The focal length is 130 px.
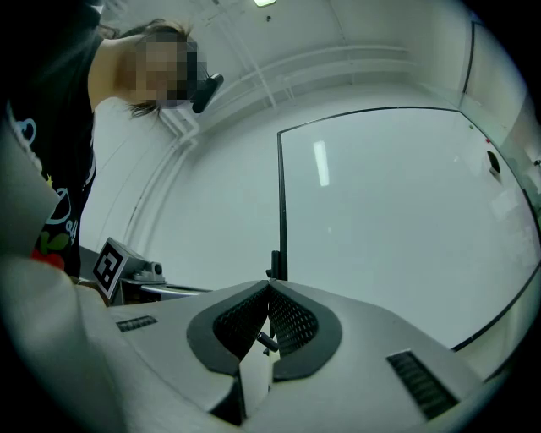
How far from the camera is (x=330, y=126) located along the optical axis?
1.352 ft

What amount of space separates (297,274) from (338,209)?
0.177m

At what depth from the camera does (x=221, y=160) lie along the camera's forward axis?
1355 millimetres

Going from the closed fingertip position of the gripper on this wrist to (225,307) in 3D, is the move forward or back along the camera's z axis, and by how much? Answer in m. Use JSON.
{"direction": "back", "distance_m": 0.040}

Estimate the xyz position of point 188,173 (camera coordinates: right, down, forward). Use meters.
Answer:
(-1.142, -0.561, 1.561)

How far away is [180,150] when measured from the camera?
4.800ft

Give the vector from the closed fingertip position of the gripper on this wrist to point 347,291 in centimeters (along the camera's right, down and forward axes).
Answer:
(15.9, 9.9, 10.1)

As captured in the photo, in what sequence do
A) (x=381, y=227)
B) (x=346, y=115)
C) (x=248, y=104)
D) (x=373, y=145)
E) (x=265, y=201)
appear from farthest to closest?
(x=248, y=104)
(x=265, y=201)
(x=346, y=115)
(x=373, y=145)
(x=381, y=227)

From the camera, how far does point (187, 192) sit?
1380mm

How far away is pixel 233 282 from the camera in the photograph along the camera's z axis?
692 mm

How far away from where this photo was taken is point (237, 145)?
4.403 feet

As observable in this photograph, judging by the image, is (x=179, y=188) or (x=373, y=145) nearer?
(x=373, y=145)

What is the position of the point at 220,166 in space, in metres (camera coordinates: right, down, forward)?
(-0.545, -0.523, 1.297)

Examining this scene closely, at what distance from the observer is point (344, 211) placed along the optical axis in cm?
27.6

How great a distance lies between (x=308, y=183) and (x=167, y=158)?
172.7 cm

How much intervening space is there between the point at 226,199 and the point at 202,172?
733mm

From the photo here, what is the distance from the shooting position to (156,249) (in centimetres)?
103.9

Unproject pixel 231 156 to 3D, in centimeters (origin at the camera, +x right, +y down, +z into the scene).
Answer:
(-42.4, -62.2, 129.2)

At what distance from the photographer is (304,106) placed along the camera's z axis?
1.224 meters

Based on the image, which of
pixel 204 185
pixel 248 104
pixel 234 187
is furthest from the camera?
pixel 248 104

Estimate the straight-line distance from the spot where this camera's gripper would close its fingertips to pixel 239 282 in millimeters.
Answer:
687

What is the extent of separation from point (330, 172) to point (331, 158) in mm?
56

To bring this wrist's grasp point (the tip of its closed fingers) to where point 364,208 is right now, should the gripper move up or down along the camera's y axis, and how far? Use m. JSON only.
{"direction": "up", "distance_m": 0.066}

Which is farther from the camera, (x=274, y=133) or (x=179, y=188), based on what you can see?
(x=179, y=188)

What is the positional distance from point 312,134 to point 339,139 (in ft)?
0.366

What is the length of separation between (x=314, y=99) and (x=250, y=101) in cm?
85.1

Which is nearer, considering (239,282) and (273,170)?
(239,282)
